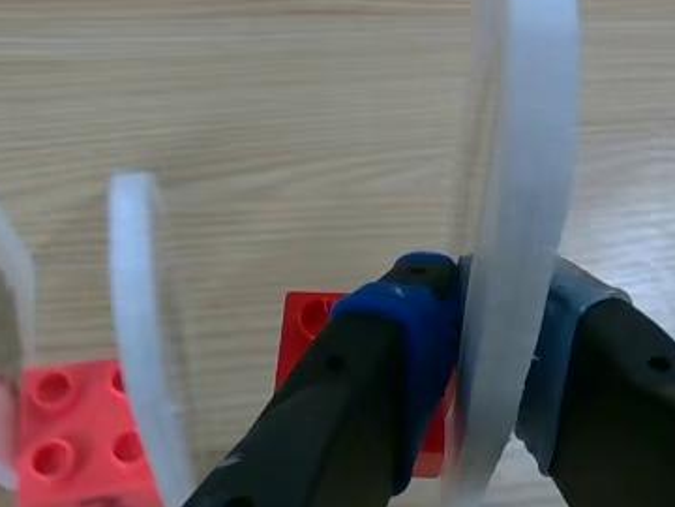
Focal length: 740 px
- the spot at pixel column 257, row 32 camera depth (cm): 27.5
- sensor-to-red block @ column 64, row 444 distance (cm): 16.3
- further back: the white leaf card @ column 522, row 128 or the spot at pixel column 222, row 184: spot at pixel column 222, row 184
- the spot at pixel column 55, row 77 depth value (cm): 25.6
- real distance the white leaf card @ column 522, row 128 to the red block @ column 64, row 444 (cm): 12.5
- the spot at pixel column 89, row 246 range from camera (cm): 22.3
